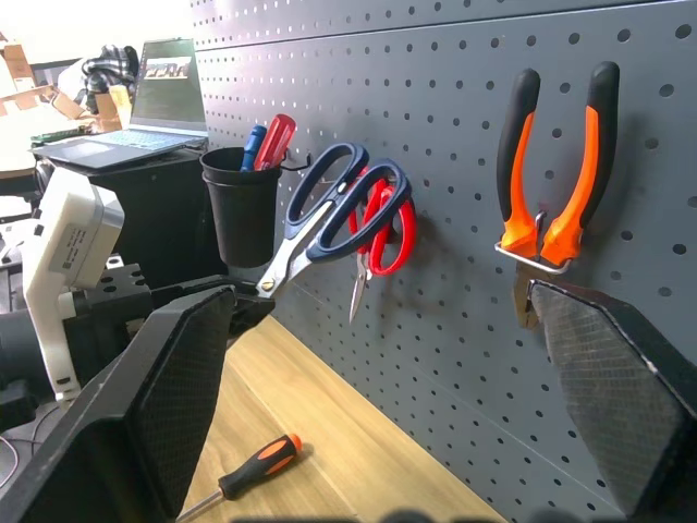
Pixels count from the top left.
What distance is the spot at pixel [508, 365] from the camera at? Tell me briefly.
Roughly 32.7 cm from the viewpoint.
What distance is the spot at pixel [235, 414] from the camera at? Tell me briefly.
Roughly 49.4 cm from the viewpoint.
What distance is the spot at pixel [210, 372] from the camera at? Tell me briefly.
Roughly 8.8 cm from the viewpoint.
What distance is the spot at pixel [450, 49] from the camera at? Tell me briefly.
Roughly 26.8 cm from the viewpoint.
What distance is the spot at pixel [26, 253] from the camera at? Tell me briefly.
Roughly 18.5 cm from the viewpoint.
What distance is the spot at pixel [676, 63] from the camera at? Tell me briefly.
Roughly 18.4 cm from the viewpoint.
Estimate depth: the spot at pixel [561, 81]. Tell me briefly.
Approximately 21.9 cm.
If you measured straight from the spot at pixel [450, 49] to the spot at pixel [210, 372] with a ruler, what would you get? Tell me briefly.
Just about 25.7 cm.
